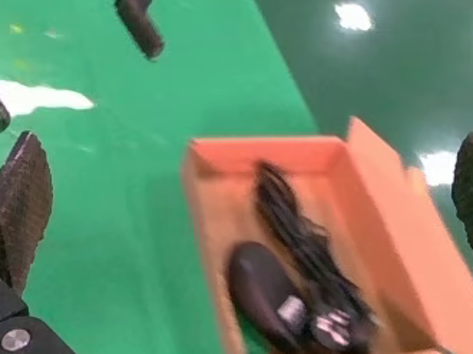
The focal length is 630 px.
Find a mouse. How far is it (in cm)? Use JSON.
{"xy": [265, 295], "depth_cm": 54.0}
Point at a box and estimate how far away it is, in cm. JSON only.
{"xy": [363, 197], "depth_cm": 64.9}
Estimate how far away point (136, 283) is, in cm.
55.9
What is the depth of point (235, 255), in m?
0.563
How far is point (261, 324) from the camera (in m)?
0.536
